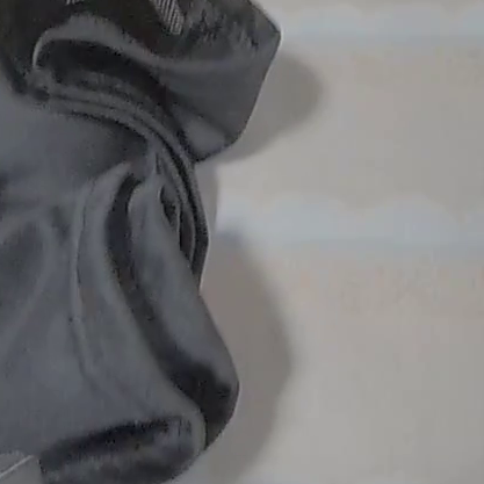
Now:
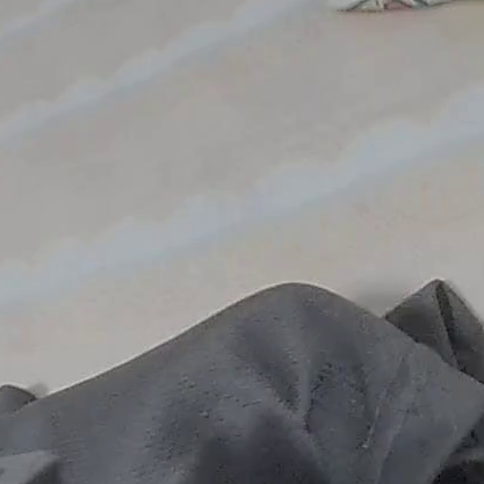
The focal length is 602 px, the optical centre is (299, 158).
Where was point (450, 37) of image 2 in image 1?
out of view
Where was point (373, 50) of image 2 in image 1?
out of view
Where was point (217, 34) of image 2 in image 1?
out of view
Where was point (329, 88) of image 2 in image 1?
out of view
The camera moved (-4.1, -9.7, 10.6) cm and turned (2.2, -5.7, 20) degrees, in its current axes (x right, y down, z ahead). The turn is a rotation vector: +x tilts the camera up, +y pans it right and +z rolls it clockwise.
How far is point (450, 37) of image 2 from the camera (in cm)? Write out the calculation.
Same point in image 1: out of view, so can't triangulate
Depth ~ 17.1 cm
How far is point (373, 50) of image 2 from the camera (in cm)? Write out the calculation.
Same point in image 1: out of view, so can't triangulate
Depth ~ 18.2 cm
